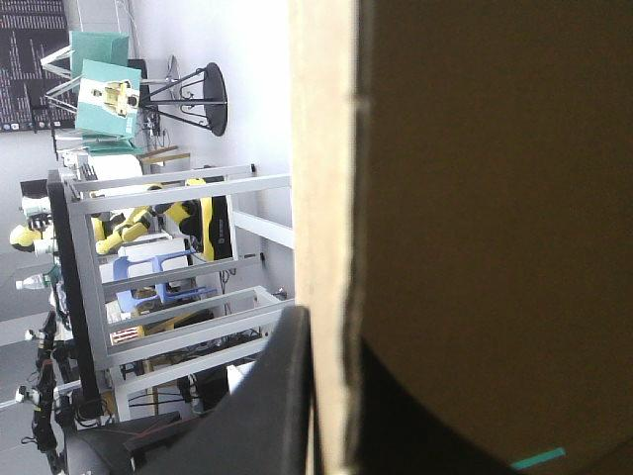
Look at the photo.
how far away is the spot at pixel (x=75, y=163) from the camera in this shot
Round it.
304 centimeters

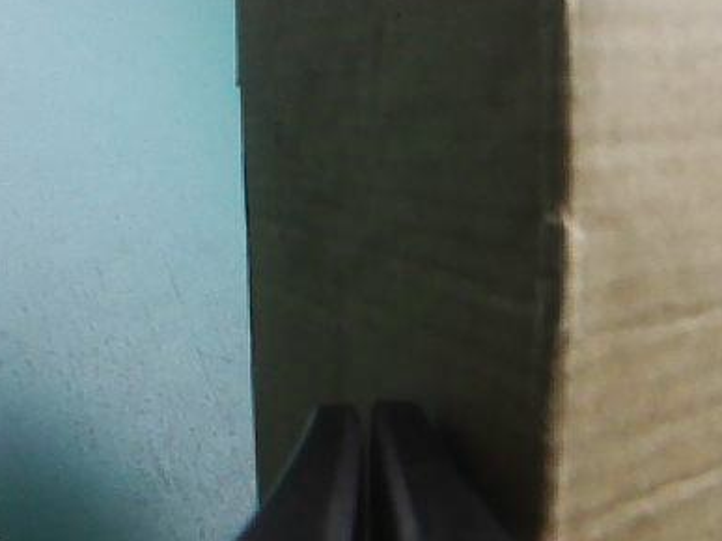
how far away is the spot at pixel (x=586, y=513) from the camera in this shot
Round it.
10 centimeters

